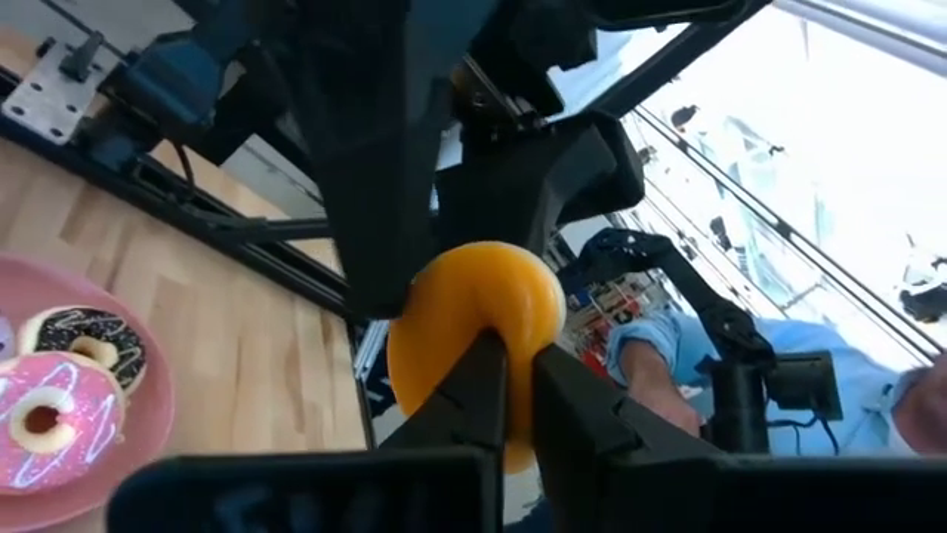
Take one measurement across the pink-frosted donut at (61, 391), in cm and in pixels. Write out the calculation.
Actual size ~ 8.1 cm
Edges: (62, 353), (62, 484)
Apparent size = 484 - 353 = 131 px
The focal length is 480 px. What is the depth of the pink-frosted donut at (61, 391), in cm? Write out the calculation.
Distance from the camera = focal length * actual size / apparent size = 480 * 8.1 / 131 = 29.7 cm
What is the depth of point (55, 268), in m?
0.38
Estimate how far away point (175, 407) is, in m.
0.41
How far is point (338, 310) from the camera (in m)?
0.71
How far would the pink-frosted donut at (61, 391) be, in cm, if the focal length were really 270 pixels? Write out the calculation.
Distance from the camera = focal length * actual size / apparent size = 270 * 8.1 / 131 = 16.7 cm
